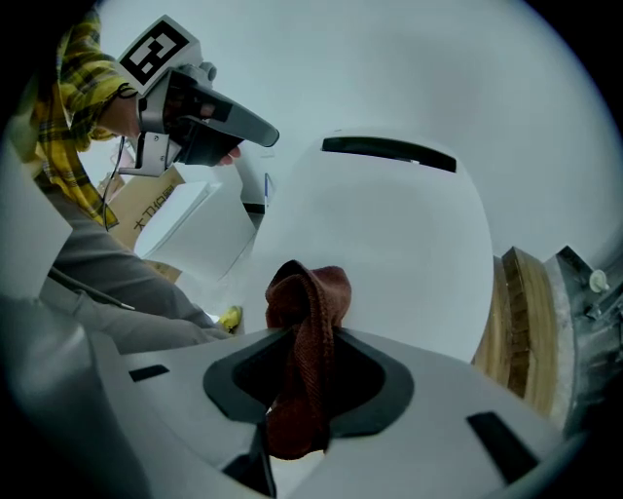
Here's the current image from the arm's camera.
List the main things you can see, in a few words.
Cloth, white slotted panel, person, handheld device, cardboard box

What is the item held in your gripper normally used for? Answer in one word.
Wiping

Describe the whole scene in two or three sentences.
My gripper is holding a reddish-brown cloth in front of a smooth white rounded panel with a dark slot near its top. On the left, a person in a yellow plaid shirt and grey trousers holds a device with a black-and-white square marker on it. A cardboard box is behind them, and there is a wooden object on the right.

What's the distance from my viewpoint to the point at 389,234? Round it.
roughly 18 cm

